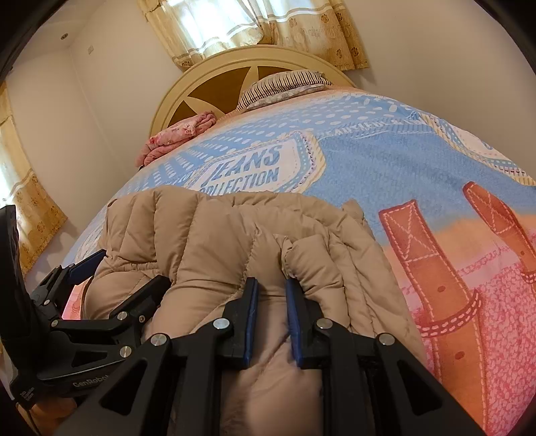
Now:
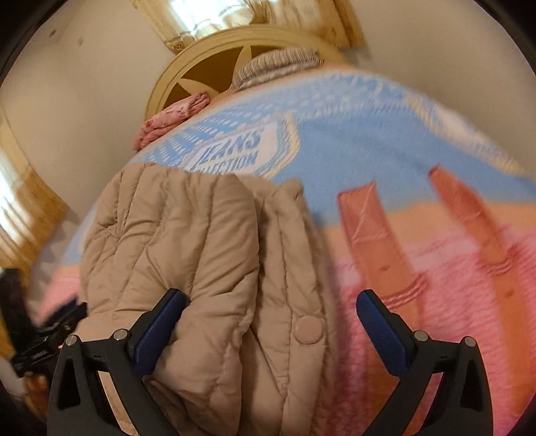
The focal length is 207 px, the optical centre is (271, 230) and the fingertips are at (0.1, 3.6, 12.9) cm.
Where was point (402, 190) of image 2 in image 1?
[442, 207]
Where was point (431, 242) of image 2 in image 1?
[479, 258]
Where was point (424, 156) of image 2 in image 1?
[455, 173]
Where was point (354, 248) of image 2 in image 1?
[408, 269]
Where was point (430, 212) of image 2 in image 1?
[472, 228]
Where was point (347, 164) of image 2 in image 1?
[382, 181]
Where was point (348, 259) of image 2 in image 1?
[405, 282]
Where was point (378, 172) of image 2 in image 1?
[416, 190]
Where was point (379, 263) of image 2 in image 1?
[435, 284]
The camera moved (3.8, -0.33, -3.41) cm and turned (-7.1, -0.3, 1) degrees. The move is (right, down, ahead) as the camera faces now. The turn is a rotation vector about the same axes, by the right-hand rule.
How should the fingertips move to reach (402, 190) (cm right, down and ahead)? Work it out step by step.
Match in image 1: (442, 207)
Lens distortion: too large to triangulate
Depth by eye ≈ 18.9 cm
Right of the camera ≈ 14.3 cm
Down from the camera ≈ -4.4 cm
From the fingertips = (right, down, depth) - fingertips = (14.3, -4.4, 18.9) - (0.1, 3.6, 12.9) = (14.2, -8.0, 6.0) cm
Between the fingers? no
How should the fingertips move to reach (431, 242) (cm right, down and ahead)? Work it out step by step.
Match in image 1: (479, 258)
Lens distortion: too large to triangulate
Depth by eye ≈ 13.8 cm
Right of the camera ≈ 13.8 cm
Down from the camera ≈ 1.1 cm
From the fingertips = (right, down, depth) - fingertips = (13.8, 1.1, 13.8) - (0.1, 3.6, 12.9) = (13.7, -2.5, 0.9) cm
Between the fingers? no
